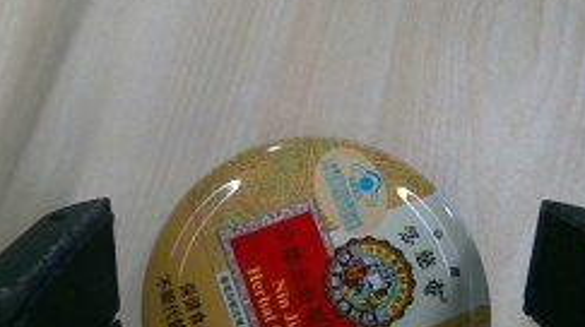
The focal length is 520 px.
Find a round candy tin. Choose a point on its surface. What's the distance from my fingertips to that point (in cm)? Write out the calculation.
Where the fingertips would meet: at (321, 229), depth ≈ 11.4 cm
Round candy tin: at (316, 296), depth ≈ 10.5 cm
Ahead = object depth − fingertip depth = 10.5 − 11.4 = -0.9 cm
Right of the fingertips ≈ -0.2 cm
Down from the fingertips ≈ 1.3 cm
Total distance = √(ahead² + right² + down²) = √((-0.9)² + (-0.2)² + 1.3²) = 1.6 cm
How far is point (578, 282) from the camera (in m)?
0.083
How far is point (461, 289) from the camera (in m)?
0.105
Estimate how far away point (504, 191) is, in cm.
13.6
